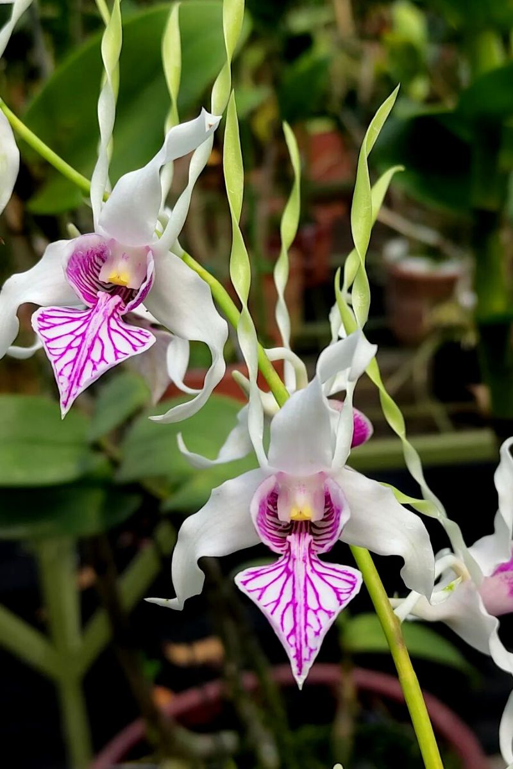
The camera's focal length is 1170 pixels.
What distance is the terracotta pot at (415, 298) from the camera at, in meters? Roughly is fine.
1.4 m

